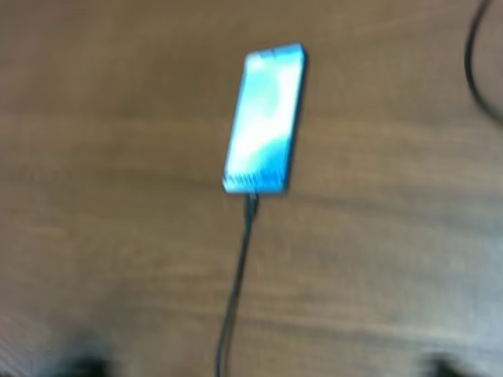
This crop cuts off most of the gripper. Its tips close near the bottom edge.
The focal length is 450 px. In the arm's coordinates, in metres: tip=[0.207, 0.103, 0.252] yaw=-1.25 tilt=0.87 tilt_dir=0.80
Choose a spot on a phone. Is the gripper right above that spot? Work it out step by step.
Phone: at (259, 151)
Spot straight below the gripper: (455, 360)
Error right in the image ≈ -0.165 m
Error up in the image ≈ 0.199 m
Image right, in the arm's axes = (cos(yaw), sin(yaw)) = (cos(-1.25), sin(-1.25)) = (0.315, -0.949)
Image up, in the arm's axes = (-sin(yaw), cos(yaw)) = (0.949, 0.315)
Move = error right · image right + error up · image up = -0.165 · (0.315, -0.949) + 0.199 · (0.949, 0.315) = (0.137, 0.219) m
New position = tip + move = (0.207, 0.103) + (0.137, 0.219) = (0.344, 0.322) m
Length of the move = √(0.137² + 0.219²) = 0.258 m
Lined up (within 0.02 m)? 0.258 ≥ 0.02, so no
